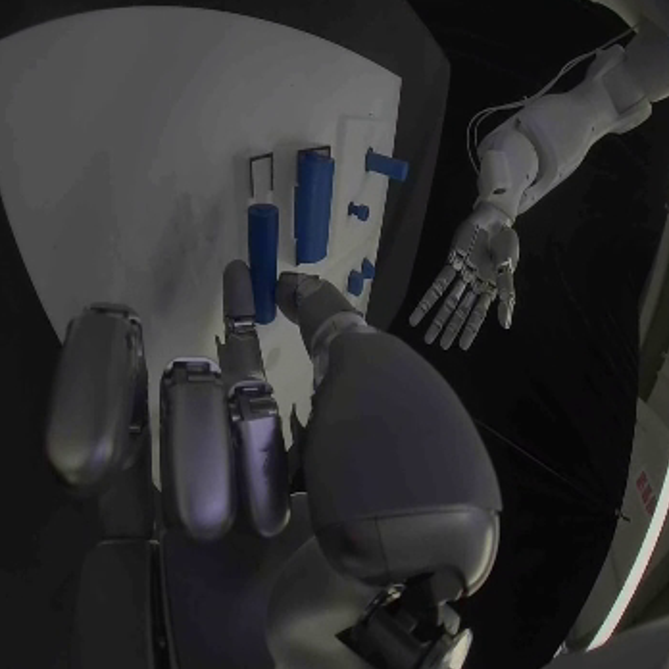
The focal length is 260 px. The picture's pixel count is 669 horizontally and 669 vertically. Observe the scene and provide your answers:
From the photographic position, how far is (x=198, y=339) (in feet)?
0.499

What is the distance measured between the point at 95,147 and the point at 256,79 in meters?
0.095

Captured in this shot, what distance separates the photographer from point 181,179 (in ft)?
0.347

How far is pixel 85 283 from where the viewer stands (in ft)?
0.254

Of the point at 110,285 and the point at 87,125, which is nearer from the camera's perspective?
the point at 87,125

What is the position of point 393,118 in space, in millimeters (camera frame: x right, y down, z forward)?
(83, -223, 293)

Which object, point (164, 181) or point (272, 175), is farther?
point (272, 175)

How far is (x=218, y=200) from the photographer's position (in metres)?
0.130

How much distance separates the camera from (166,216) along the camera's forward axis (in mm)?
105

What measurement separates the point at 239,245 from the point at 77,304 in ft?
0.332

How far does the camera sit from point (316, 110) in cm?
17.2

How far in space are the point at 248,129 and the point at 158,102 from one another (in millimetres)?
57

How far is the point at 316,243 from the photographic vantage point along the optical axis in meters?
0.184

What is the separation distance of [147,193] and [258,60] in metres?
0.091

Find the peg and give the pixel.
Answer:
[262, 245]

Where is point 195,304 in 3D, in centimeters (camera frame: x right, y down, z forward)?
(-8.4, -1.5, 14.1)

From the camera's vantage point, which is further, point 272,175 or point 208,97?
point 272,175

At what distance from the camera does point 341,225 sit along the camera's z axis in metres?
0.259
